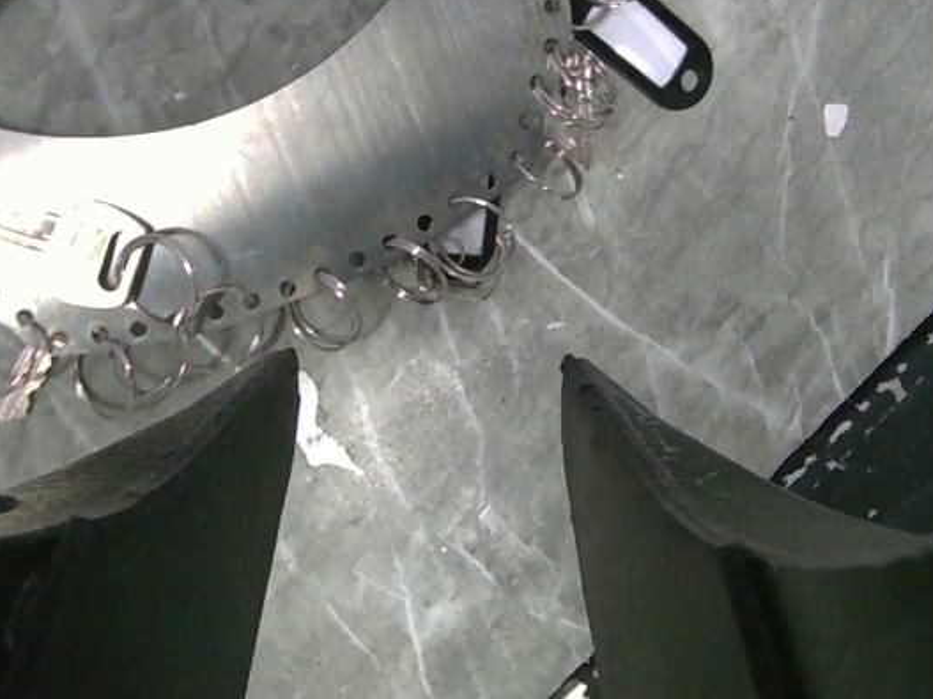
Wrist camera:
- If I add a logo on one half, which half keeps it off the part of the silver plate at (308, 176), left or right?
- Right.
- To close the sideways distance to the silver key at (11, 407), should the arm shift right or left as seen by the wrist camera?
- Left.
